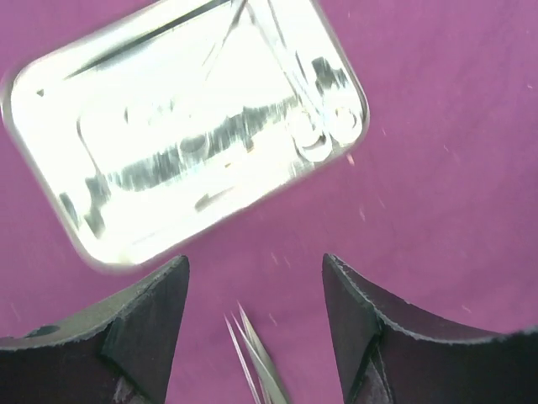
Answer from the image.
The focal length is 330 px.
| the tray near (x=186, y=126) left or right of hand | left |
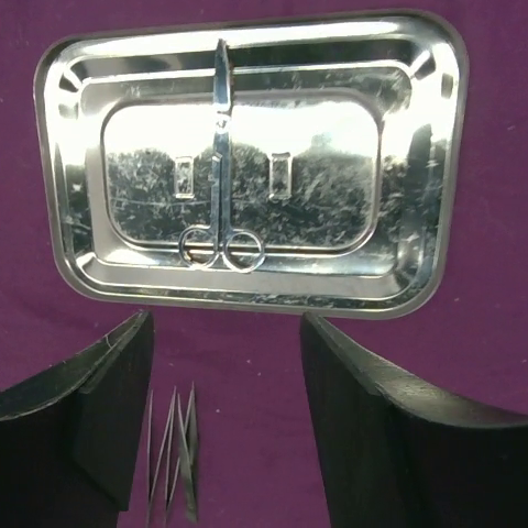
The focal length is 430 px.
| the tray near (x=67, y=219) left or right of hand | left |
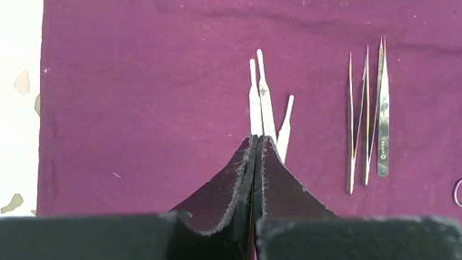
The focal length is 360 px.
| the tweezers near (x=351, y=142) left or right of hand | right |
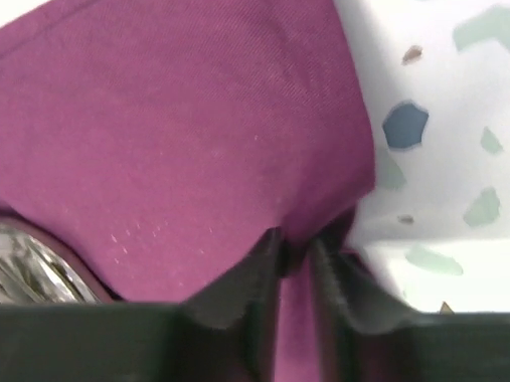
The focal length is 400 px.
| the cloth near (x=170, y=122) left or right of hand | left |
